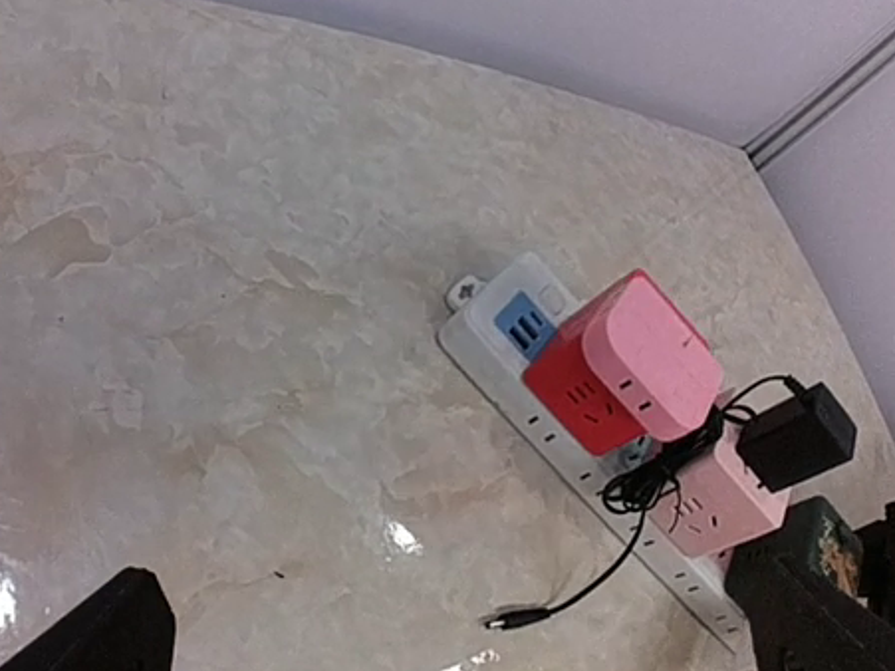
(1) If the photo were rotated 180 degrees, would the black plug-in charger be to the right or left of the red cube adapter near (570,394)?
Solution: Left
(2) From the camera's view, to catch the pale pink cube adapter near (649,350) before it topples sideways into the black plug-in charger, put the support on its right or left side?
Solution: Right
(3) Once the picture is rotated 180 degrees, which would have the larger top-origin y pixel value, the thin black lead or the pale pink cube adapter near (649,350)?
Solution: The pale pink cube adapter
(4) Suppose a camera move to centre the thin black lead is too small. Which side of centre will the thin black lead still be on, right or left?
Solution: Right
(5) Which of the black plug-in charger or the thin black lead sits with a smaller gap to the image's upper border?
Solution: The black plug-in charger
